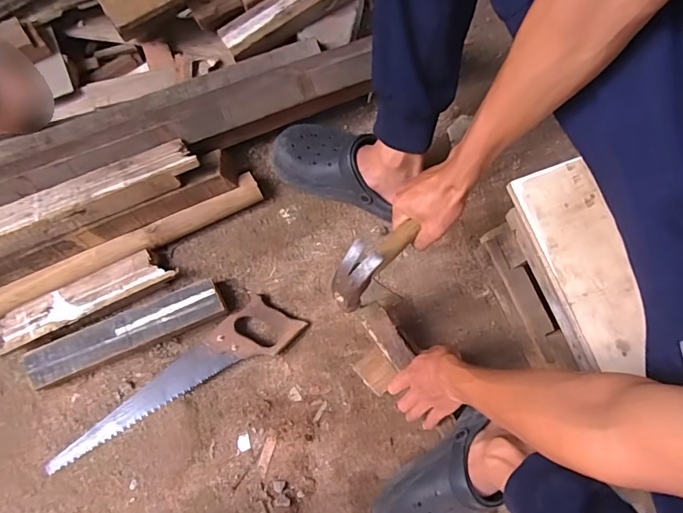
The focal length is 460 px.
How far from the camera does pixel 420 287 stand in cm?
76.6

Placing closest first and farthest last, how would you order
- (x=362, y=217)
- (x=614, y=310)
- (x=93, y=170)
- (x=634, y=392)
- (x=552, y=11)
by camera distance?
(x=634, y=392)
(x=552, y=11)
(x=614, y=310)
(x=93, y=170)
(x=362, y=217)

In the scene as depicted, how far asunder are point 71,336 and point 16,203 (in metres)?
0.21

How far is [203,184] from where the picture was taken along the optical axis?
0.71 m

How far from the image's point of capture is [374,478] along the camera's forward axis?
26.95 inches

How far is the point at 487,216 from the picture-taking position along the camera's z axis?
2.619ft

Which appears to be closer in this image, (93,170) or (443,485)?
(443,485)

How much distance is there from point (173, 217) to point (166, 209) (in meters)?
0.02

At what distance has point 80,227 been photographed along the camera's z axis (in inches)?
27.23

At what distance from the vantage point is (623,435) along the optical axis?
0.29 metres

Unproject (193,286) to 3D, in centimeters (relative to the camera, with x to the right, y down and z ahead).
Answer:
(-23.1, 4.8, 72.4)

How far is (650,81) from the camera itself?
1.299 ft

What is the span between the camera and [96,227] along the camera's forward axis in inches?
27.58

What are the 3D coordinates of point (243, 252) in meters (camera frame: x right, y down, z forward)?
(-0.163, -0.005, 0.775)

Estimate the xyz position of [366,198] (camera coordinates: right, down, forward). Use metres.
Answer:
(0.040, -0.091, 0.730)

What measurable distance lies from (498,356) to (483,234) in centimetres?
20.9

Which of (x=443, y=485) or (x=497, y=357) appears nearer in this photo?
(x=443, y=485)

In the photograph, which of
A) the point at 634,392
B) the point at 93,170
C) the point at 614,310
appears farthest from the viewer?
the point at 93,170

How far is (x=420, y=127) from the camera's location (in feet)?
2.08

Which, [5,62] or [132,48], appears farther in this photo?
[132,48]

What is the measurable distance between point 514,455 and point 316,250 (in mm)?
433

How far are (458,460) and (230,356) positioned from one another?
1.232ft

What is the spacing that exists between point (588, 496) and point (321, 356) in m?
0.44
